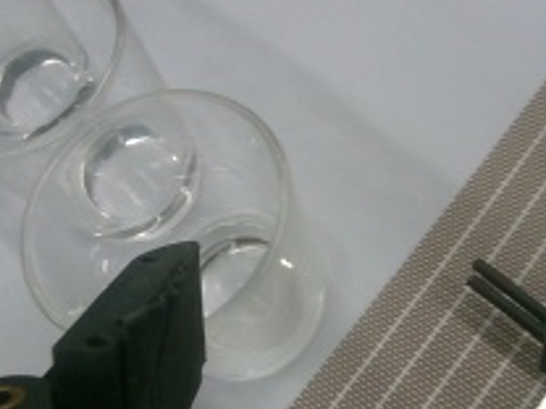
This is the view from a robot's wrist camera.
Depth to pixel (129, 17), please. Use cm. About 30.2 centimeters.
Depth to pixel (72, 132), please. Use cm. About 16.7 centimeters.
Depth to pixel (198, 79), please. Use cm. About 27.4 centimeters.
Depth to pixel (303, 368), please. Use cm. About 20.6 centimeters.
Depth to pixel (263, 56), please. Use cm. About 27.1 centimeters.
Depth to pixel (95, 140), please. Use cm. About 17.8 centimeters.
